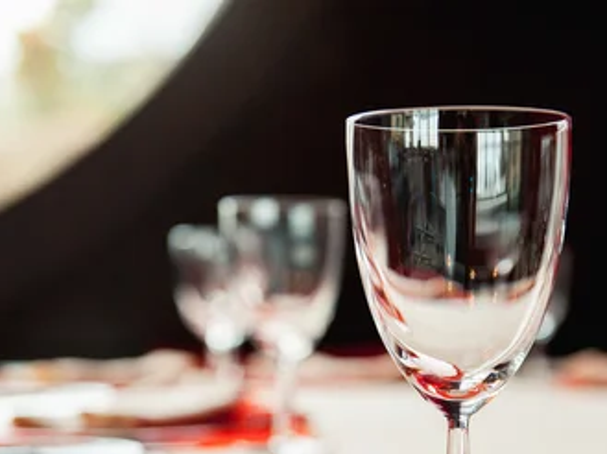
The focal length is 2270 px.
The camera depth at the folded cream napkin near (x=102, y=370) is 205.7 cm.
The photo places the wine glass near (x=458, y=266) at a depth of 92.9 cm.
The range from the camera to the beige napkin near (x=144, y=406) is 153.1 cm.
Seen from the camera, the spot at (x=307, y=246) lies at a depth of 142.7 cm.
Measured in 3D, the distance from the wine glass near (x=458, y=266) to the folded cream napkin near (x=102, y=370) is 116.2 cm.
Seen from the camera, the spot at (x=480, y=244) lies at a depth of 92.7 cm.
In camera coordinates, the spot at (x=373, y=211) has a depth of 94.2 cm.
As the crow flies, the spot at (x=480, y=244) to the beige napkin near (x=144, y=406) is 63.9 cm.
